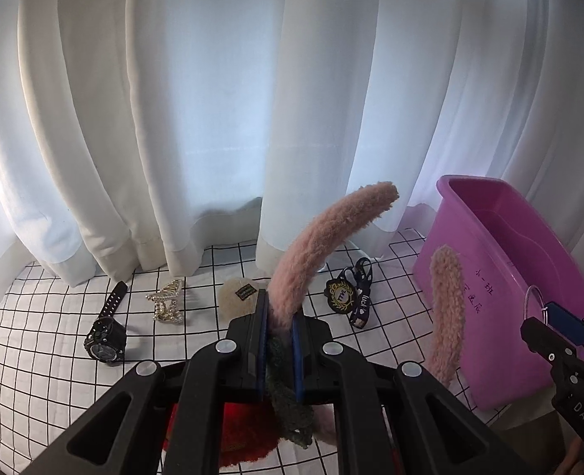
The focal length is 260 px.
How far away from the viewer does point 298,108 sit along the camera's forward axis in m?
0.219

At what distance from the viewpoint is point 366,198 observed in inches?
5.48

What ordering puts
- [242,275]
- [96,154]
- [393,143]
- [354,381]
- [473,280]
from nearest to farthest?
[354,381] < [96,154] < [473,280] < [393,143] < [242,275]

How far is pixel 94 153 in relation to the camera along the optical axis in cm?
22.3

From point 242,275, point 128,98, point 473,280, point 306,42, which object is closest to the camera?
point 306,42

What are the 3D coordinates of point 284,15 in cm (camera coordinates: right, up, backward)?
(-0.4, 20.3, -16.9)

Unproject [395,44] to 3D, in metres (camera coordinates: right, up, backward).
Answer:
(0.134, 0.239, -0.234)

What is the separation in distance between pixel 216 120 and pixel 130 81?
0.128 metres

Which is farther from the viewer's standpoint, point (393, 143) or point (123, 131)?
point (393, 143)

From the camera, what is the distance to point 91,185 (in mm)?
243

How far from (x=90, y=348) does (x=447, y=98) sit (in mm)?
615

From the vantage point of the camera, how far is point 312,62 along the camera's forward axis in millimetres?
187

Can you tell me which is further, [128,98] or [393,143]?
[393,143]

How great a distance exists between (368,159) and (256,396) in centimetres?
35.8

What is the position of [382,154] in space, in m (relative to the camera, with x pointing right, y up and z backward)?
(0.130, 0.118, -0.338)

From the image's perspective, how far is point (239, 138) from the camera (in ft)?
1.019

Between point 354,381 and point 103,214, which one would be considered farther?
point 103,214

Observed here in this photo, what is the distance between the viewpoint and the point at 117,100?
19.9 centimetres

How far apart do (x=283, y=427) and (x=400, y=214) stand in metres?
0.363

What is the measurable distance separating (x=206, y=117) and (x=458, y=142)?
0.402 metres

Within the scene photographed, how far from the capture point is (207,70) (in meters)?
0.235

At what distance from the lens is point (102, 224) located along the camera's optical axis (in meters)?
0.279

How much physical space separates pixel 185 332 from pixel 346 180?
29.4 cm
